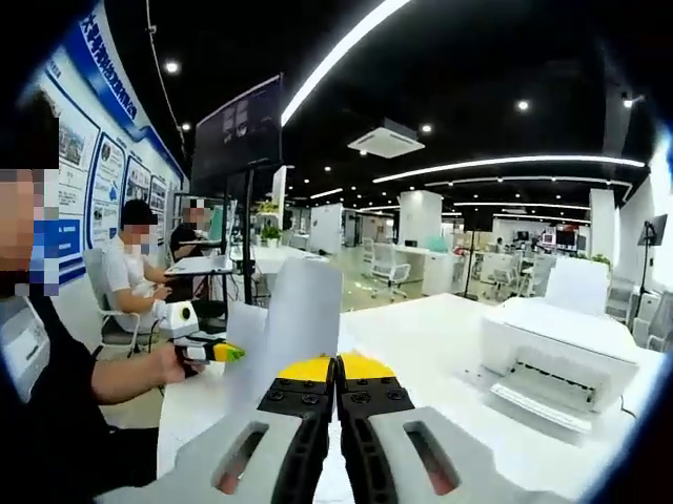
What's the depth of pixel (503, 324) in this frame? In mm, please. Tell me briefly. Maybe 317 mm.
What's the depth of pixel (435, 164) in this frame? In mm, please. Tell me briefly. Maybe 4154 mm.
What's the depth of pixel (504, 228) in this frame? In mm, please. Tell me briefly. Maybe 4992 mm.
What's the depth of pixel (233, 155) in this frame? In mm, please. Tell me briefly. Maybe 746 mm.
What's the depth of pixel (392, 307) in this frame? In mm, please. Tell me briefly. Maybe 866 mm.
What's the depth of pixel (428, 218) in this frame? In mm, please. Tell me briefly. Maybe 5223 mm.
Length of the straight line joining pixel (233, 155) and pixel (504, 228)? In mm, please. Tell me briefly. Close to 6763 mm.
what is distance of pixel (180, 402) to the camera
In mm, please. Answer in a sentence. The camera is 246 mm from pixel (180, 402).
